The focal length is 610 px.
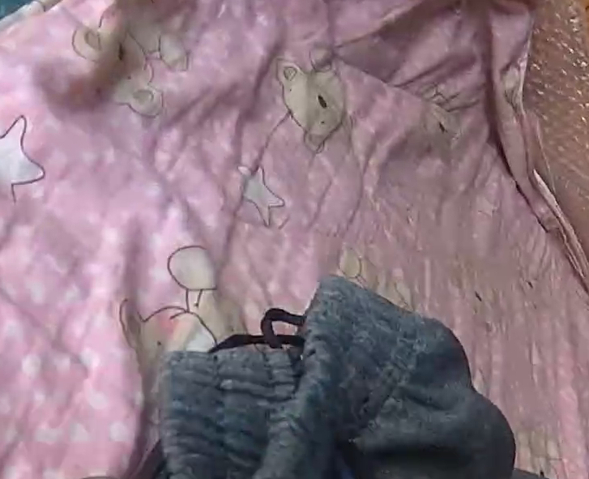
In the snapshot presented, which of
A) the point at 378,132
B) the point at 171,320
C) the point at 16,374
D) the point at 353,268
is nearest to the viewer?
the point at 16,374

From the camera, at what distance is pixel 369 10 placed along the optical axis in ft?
1.113

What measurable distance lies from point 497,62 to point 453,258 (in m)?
0.172

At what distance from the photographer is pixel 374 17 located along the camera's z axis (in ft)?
1.124

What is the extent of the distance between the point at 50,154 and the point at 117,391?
8.0 cm

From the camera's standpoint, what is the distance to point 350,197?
318 mm

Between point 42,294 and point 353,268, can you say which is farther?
point 353,268

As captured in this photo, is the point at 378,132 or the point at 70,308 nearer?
the point at 70,308

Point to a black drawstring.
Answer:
(279, 326)

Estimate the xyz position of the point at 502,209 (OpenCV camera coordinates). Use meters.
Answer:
(0.172, -0.028, 0.484)

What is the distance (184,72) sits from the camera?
25.0 cm

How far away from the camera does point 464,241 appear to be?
1.369 ft

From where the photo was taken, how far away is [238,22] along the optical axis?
28.3 cm

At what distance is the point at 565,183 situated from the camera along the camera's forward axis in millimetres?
513

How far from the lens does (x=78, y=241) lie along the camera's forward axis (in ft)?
0.571

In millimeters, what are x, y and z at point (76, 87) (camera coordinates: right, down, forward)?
(-74, -54, 198)

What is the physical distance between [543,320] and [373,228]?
23.0 centimetres

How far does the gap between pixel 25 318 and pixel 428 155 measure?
31.4 centimetres
